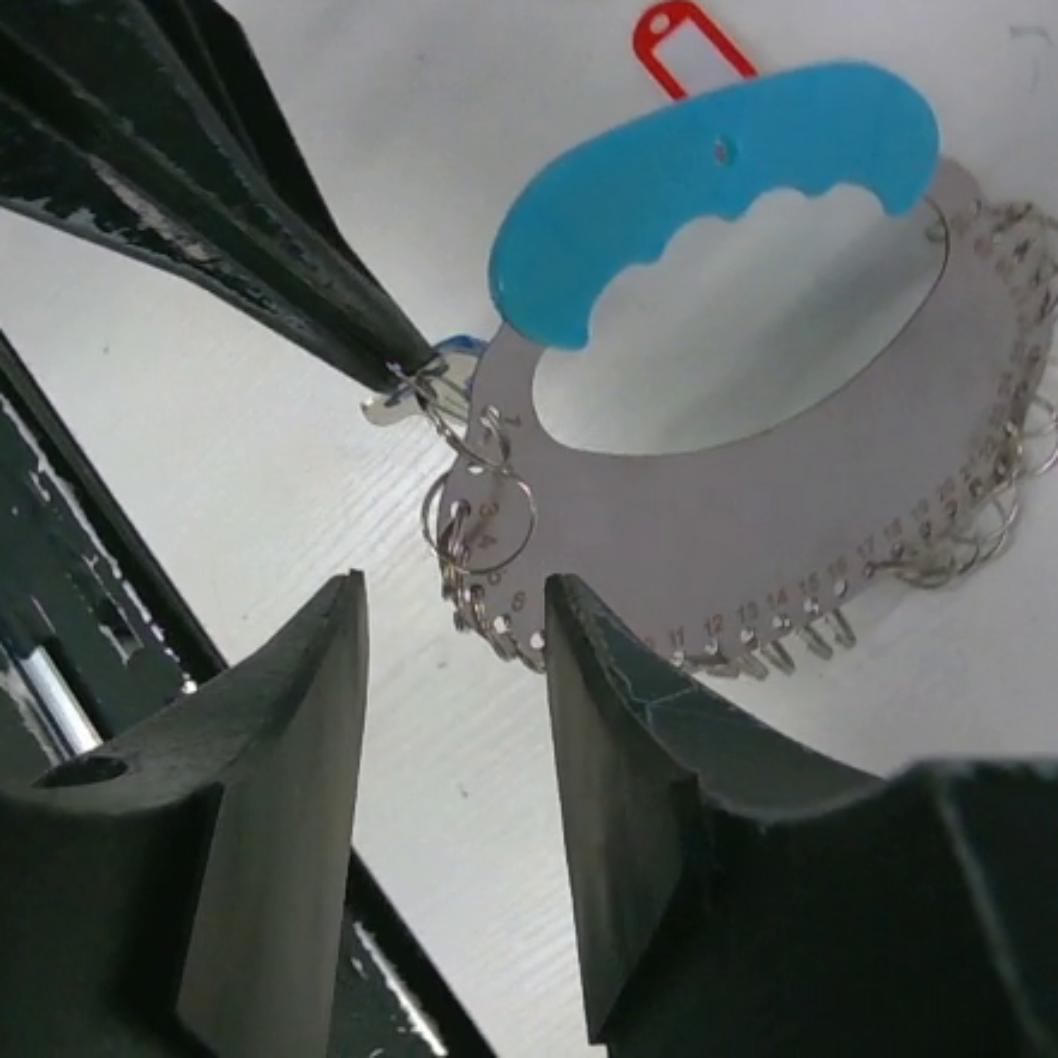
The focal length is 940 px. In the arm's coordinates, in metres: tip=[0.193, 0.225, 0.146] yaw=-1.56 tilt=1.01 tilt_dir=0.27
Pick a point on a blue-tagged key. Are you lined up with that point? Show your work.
Blue-tagged key: at (449, 356)
Going straight down, the gripper lands at: (523, 584)
Error right in the image ≈ -0.009 m
Error up in the image ≈ 0.042 m
Image right, in the arm's axes = (cos(yaw), sin(yaw)) = (cos(-1.56), sin(-1.56)) = (0.011, -1.000)
Image up, in the arm's axes = (-sin(yaw), cos(yaw)) = (1.000, 0.011)
Move = error right × image right + error up × image up = -0.009 × (0.011, -1.000) + 0.042 × (1.000, 0.011) = (0.042, 0.009) m
Target = tip + move = (0.193, 0.225) + (0.042, 0.009) = (0.235, 0.234) m
Length of the move = √(0.042² + 0.009²) = 0.043 m
Lined up (within 0.02 m)? 0.043 ≥ 0.02, so no
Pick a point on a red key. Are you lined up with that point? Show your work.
Red key: at (692, 44)
Going straight down, the gripper lands at: (523, 584)
Error right in the image ≈ 0.022 m
Error up in the image ≈ 0.155 m
Image right, in the arm's axes = (cos(yaw), sin(yaw)) = (cos(-1.56), sin(-1.56)) = (0.011, -1.000)
Image up, in the arm's axes = (-sin(yaw), cos(yaw)) = (1.000, 0.011)
Move = error right × image right + error up × image up = 0.022 × (0.011, -1.000) + 0.155 × (1.000, 0.011) = (0.155, -0.020) m
Target = tip + move = (0.193, 0.225) + (0.155, -0.020) = (0.348, 0.205) m
Length of the move = √(0.155² + (-0.020)²) = 0.156 m
Lined up (within 0.02 m)? 0.156 ≥ 0.02, so no
